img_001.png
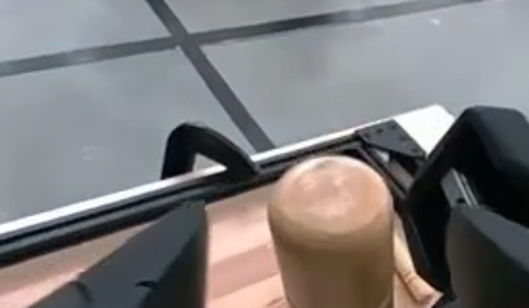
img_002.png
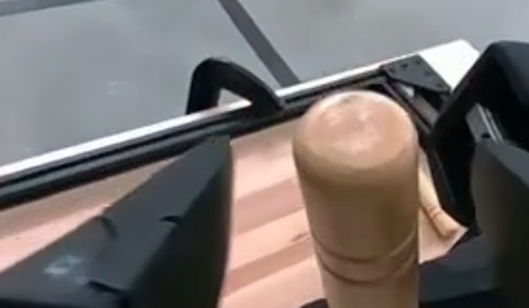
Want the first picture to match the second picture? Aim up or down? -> down
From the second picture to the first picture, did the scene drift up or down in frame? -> down
